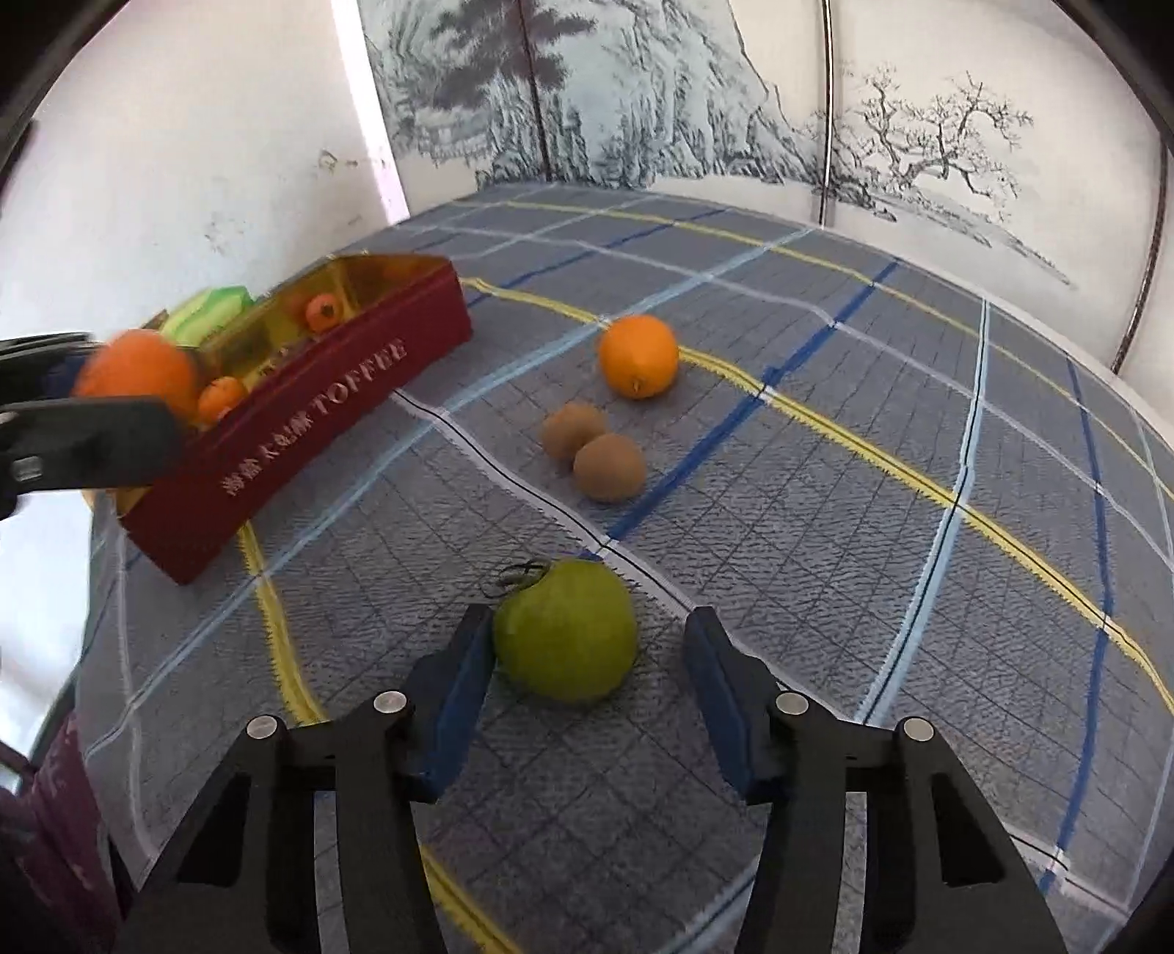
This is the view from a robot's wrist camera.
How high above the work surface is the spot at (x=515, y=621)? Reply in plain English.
Measured up from the work surface, the spot at (x=515, y=621) is at 2.9 centimetres.

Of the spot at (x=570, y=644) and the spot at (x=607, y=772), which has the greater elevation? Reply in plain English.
Of the spot at (x=570, y=644) and the spot at (x=607, y=772), the spot at (x=570, y=644) is higher.

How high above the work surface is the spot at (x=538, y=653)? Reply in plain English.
The spot at (x=538, y=653) is 2.7 centimetres above the work surface.

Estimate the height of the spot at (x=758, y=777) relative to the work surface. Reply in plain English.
Measured up from the work surface, the spot at (x=758, y=777) is at 4.8 centimetres.

